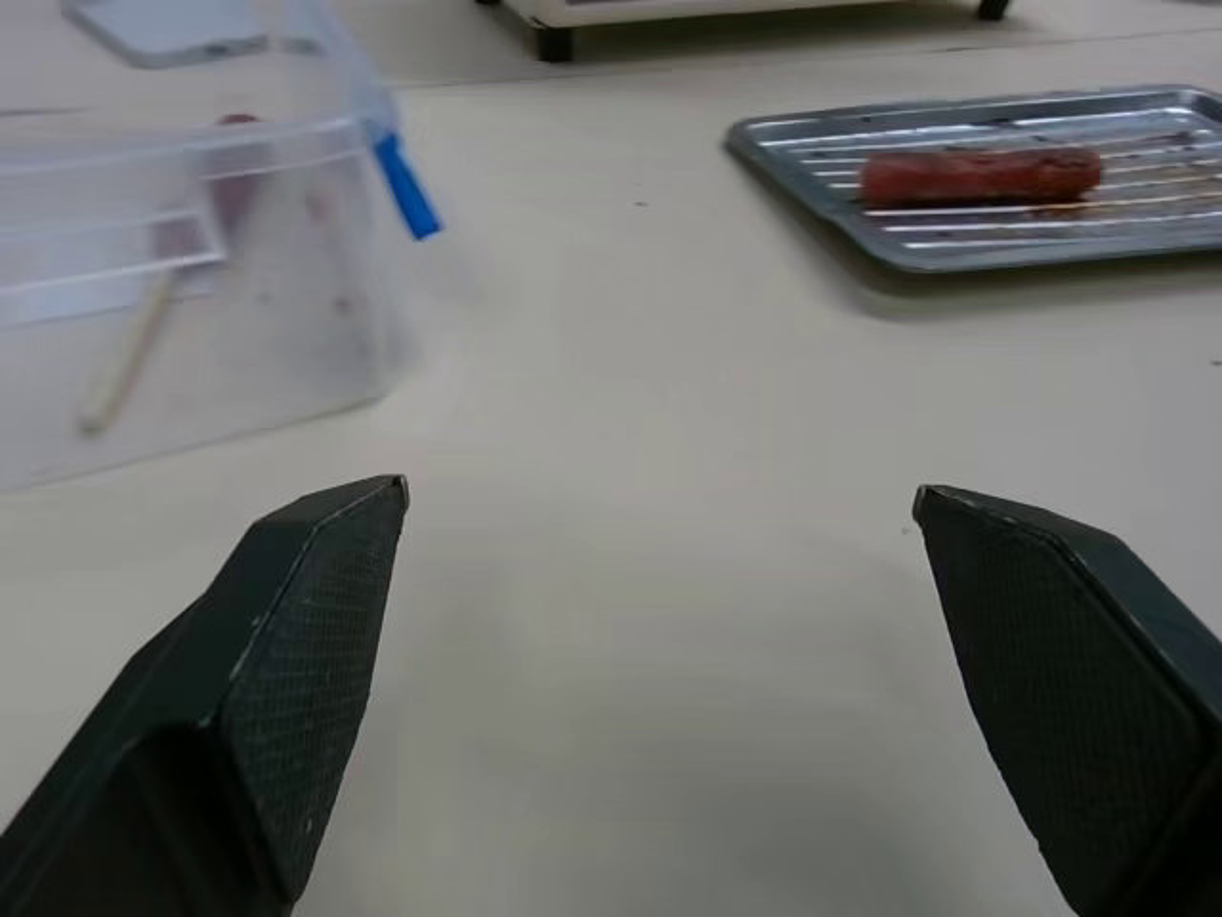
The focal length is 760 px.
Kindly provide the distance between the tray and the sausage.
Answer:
around 7.0 centimeters
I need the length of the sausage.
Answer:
around 8.2 centimeters
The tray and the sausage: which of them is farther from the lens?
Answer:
the tray
